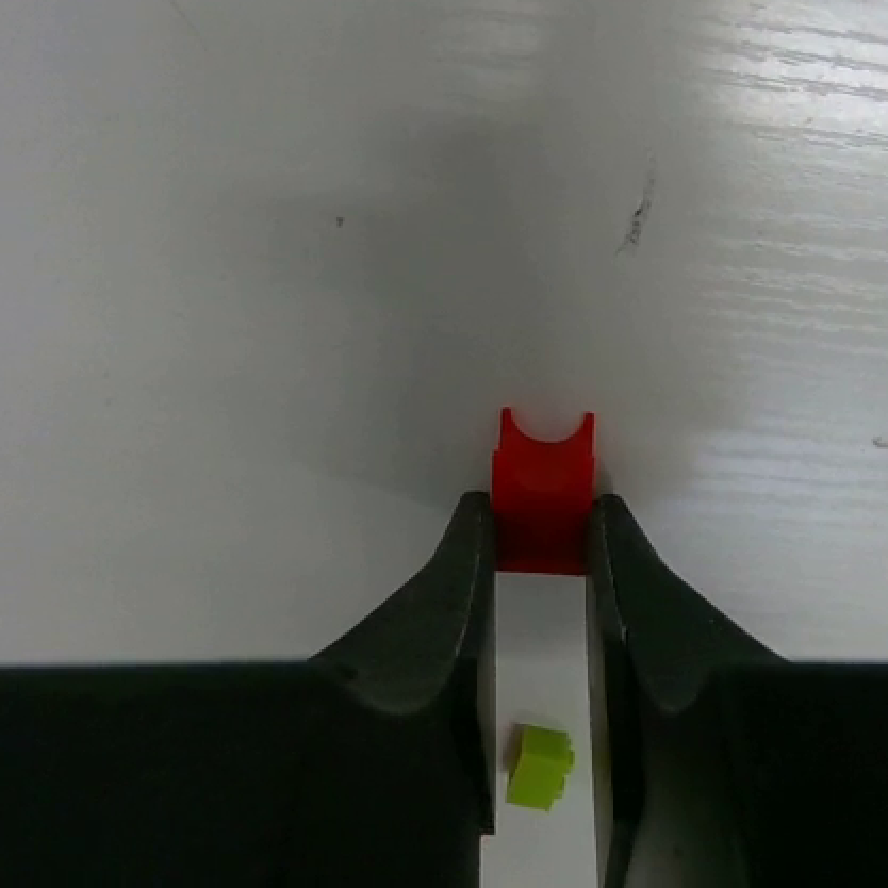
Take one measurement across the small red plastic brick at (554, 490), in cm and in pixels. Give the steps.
True span ~ 1.6 cm
Edges: (492, 490), (595, 490)
Apparent span = 595 - 492 = 103 px
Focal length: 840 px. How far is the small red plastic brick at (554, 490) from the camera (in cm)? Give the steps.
Distance from the camera = focal length * true span / apparent span = 840 * 1.6 / 103 = 13.0 cm
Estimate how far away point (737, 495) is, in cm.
14.9
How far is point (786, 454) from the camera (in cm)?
14.5
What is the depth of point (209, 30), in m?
0.118
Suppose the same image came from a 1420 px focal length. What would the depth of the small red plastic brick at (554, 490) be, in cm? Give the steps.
Distance from the camera = focal length * true span / apparent span = 1420 * 1.6 / 103 = 22.1 cm
